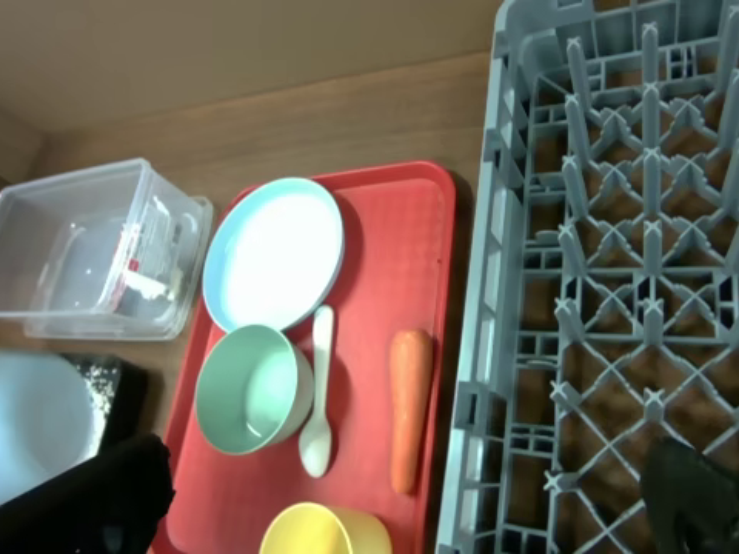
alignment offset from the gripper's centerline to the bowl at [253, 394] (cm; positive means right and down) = [-15.4, 24.5]
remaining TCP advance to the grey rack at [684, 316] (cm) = 23.8
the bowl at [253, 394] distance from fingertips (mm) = 441
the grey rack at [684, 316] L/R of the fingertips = right
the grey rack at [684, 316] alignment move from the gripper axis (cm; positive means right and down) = [19.7, 10.1]
